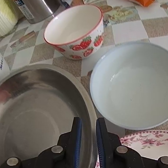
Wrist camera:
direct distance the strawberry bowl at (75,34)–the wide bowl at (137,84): 18.4 cm
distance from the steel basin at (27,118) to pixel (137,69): 18.5 cm
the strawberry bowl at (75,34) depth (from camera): 30.8 cm
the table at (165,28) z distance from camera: 24.4 cm
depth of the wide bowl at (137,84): 19.5 cm
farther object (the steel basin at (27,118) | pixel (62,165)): the steel basin at (27,118)
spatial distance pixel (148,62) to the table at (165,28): 12.8 cm
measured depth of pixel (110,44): 27.1 cm
